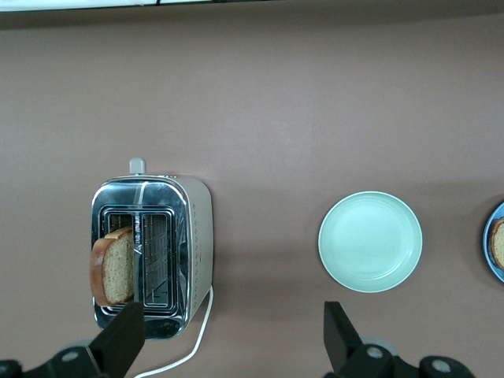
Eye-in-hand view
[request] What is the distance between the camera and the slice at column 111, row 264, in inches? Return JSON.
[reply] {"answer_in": 16.8}
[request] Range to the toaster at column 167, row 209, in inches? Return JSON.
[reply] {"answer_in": 17.6}
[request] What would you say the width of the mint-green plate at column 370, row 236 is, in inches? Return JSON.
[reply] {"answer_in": 7.8}
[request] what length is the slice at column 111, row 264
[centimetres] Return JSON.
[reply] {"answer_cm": 10.2}
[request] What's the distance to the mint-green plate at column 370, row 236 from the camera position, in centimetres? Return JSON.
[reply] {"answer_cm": 60.3}
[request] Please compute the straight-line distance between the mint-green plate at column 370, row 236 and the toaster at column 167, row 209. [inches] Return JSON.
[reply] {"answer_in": 15.6}
